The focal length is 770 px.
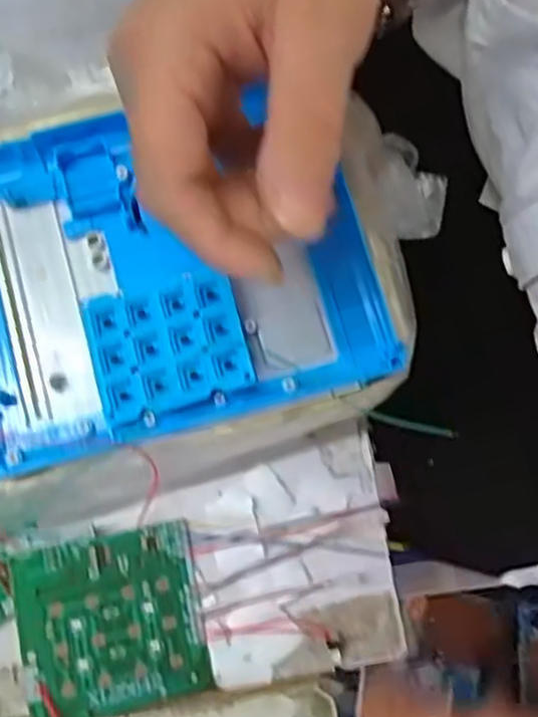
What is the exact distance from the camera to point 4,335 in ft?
1.006

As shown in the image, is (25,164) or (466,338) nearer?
(25,164)

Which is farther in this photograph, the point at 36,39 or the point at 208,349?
the point at 36,39

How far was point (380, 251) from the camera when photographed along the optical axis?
313 millimetres

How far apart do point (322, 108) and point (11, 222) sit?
162 mm

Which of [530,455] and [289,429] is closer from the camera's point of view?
[289,429]

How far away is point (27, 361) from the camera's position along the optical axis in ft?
1.009

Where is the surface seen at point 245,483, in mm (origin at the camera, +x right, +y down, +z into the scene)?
(-11, 53, 332)

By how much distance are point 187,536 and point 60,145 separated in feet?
0.564

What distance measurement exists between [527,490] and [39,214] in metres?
0.294

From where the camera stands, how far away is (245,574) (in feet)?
1.067

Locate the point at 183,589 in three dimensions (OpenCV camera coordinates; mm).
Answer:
(-36, 96, 322)

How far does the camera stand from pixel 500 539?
43.2cm

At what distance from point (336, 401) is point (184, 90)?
0.142 m

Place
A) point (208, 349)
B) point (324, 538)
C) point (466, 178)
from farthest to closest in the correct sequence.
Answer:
point (466, 178) → point (324, 538) → point (208, 349)

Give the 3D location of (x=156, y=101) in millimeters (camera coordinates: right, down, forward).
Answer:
(-30, -69, 201)

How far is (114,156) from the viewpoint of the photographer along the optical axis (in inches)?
12.37

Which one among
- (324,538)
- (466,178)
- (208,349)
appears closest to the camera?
(208,349)

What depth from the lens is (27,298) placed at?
0.310 meters

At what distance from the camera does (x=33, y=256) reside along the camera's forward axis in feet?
1.025

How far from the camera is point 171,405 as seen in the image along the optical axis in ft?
0.966

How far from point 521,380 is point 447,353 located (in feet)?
0.138

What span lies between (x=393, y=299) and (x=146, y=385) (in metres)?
0.105
